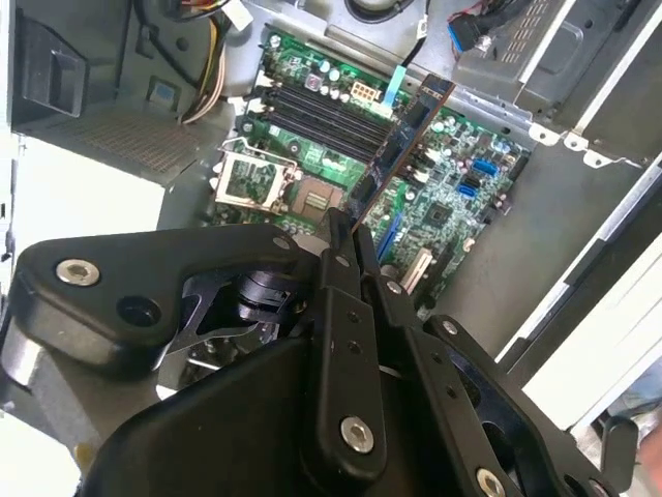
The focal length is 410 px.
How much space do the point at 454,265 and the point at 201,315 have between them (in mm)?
352

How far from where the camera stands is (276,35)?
0.319 meters

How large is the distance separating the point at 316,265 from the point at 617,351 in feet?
1.746

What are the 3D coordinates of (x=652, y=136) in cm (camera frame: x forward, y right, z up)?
(23.1, 18.4, 6.4)

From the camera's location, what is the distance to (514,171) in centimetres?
36.2

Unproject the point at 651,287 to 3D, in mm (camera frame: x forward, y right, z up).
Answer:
(452, 358, -44)

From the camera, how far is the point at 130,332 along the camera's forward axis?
0.213 feet

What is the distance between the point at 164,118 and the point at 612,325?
53.1 centimetres

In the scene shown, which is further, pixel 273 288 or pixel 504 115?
pixel 504 115

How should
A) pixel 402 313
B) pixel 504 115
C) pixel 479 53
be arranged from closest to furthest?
pixel 402 313 → pixel 479 53 → pixel 504 115

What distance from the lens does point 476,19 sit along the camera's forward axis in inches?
10.76

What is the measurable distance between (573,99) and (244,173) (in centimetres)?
28.2

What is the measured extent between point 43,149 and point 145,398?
0.214 metres

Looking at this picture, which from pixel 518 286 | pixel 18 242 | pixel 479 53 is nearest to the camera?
pixel 18 242

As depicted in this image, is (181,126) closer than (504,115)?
Yes

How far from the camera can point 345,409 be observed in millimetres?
67

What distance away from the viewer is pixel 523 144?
0.359 m

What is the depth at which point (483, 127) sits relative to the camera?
35.2cm

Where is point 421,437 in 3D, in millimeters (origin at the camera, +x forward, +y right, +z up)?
(75, 17, -35)

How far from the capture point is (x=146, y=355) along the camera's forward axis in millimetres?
66

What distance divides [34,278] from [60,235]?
0.215 m

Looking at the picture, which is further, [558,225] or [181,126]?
[181,126]

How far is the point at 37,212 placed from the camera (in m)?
0.238
